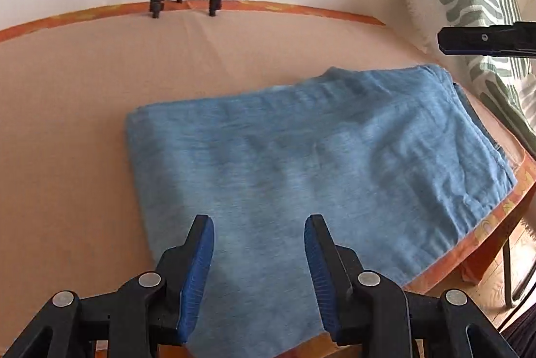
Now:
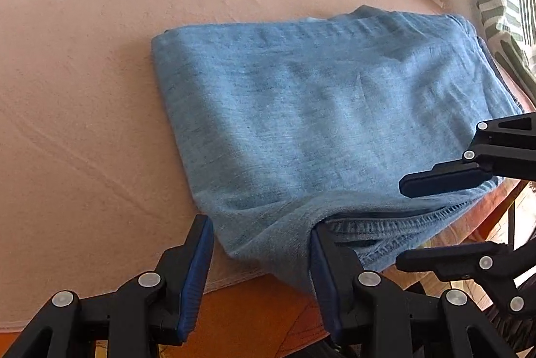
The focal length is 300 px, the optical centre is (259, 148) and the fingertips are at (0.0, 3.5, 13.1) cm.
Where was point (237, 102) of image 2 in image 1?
[193, 175]
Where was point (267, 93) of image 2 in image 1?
[222, 167]
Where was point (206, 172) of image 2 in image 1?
[162, 238]
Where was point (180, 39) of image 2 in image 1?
[149, 117]
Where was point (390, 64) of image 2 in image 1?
[349, 129]
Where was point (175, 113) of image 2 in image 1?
[140, 186]
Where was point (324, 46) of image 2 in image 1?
[285, 116]
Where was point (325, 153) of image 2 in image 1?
[272, 221]
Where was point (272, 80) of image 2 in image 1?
[228, 154]
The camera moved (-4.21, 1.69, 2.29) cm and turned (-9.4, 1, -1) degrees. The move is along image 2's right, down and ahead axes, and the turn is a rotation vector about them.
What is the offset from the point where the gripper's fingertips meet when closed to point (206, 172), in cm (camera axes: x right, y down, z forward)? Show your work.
In image 1: (162, 238)
Lens distortion: too large to triangulate
Estimated depth ≈ 17.4 cm
Right of the camera = (x − centre x) × depth ÷ focal length = (206 − 259) × 17.4 ÷ 300 = -3.1 cm
Down from the camera = (y − centre y) × depth ÷ focal length = (172 − 148) × 17.4 ÷ 300 = 1.4 cm
Offset = (right, down, depth) − fingertips = (-3.1, 1.4, 17.4) − (0.0, 3.5, 13.1) = (-3.1, -2.1, 4.3) cm
Would closing now pinch that exact spot? no
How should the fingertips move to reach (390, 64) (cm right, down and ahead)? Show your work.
In image 1: (349, 129)
Lens distortion: too large to triangulate
Estimated depth ≈ 25.6 cm
Right of the camera ≈ 12.3 cm
Down from the camera ≈ -7.8 cm
Offset = (right, down, depth) − fingertips = (12.3, -7.8, 25.6) − (0.0, 3.5, 13.1) = (12.3, -11.3, 12.5) cm
Would closing now pinch that exact spot? no
